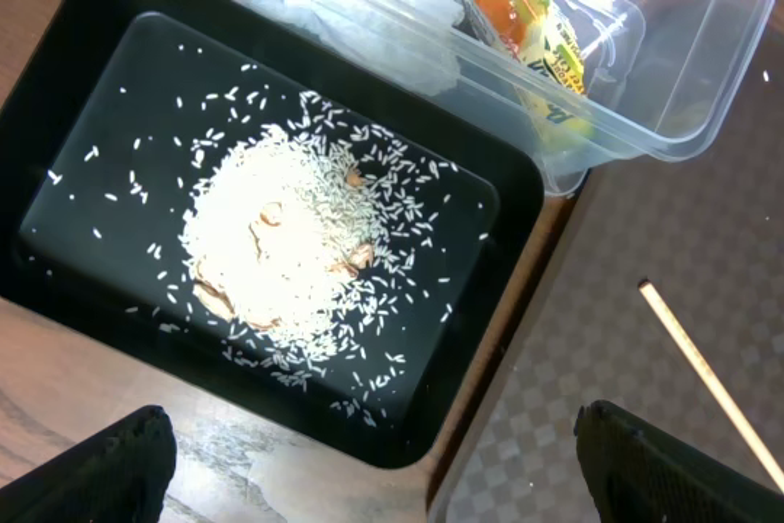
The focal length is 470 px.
[request] How far across, left or right, is the black tray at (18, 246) from the jaws? In metres, please. Use signs: + is right.
[reply] -0.201
[request] How far away along the pointing direction is the black tray from the gripper fingertips? In metres, please.
[reply] 0.171
